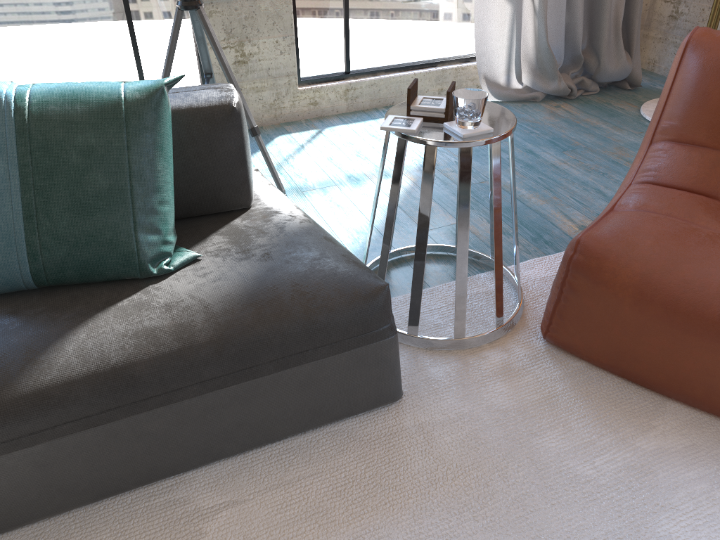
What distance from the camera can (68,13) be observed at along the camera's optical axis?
2801 millimetres

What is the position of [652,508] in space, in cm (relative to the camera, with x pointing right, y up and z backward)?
(64, -52, -137)

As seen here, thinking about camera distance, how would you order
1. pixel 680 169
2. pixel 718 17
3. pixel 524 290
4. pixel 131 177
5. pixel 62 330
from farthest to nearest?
1. pixel 718 17
2. pixel 524 290
3. pixel 680 169
4. pixel 131 177
5. pixel 62 330

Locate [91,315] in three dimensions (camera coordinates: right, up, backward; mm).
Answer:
(-582, -98, -1349)

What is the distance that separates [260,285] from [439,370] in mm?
597

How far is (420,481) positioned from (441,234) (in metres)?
1.14

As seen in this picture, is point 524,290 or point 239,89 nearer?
point 524,290

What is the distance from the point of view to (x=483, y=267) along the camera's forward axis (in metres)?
2.19

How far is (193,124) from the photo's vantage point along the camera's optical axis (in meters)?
1.63

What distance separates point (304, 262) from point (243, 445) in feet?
1.52

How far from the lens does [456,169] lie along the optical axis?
2863 mm

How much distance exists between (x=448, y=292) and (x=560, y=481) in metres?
0.76

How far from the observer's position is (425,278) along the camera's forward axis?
2136 mm

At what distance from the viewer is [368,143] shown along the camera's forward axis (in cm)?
314

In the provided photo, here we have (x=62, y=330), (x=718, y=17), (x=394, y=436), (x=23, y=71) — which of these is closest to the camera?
(x=62, y=330)

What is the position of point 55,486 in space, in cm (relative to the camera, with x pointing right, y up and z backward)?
(-65, -46, -133)

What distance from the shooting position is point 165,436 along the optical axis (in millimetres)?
1387

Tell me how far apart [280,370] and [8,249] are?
647mm

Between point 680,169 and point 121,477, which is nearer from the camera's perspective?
point 121,477

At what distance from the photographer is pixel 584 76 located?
3.73 m

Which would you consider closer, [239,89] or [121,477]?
[121,477]

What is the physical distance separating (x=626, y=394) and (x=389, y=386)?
2.09ft

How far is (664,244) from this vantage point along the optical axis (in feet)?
5.30
